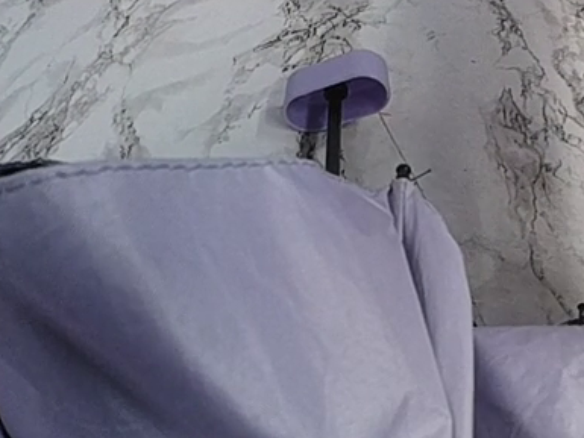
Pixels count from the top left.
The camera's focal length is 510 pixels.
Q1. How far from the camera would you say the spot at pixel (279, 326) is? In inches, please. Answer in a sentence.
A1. Looking through the camera, the spot at pixel (279, 326) is about 2.8 in away.

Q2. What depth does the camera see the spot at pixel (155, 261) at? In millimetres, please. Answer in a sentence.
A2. In this image, the depth of the spot at pixel (155, 261) is roughly 65 mm.

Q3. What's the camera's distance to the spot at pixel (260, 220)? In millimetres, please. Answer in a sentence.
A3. In camera coordinates, the spot at pixel (260, 220) has a depth of 76 mm.

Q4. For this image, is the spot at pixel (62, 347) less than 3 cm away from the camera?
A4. no

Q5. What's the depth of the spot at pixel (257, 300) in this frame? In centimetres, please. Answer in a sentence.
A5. In this image, the depth of the spot at pixel (257, 300) is roughly 7.1 cm.

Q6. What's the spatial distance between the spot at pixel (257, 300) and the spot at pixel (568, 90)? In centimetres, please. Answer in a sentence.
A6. The actual distance between the spot at pixel (257, 300) and the spot at pixel (568, 90) is close to 29.5 cm.

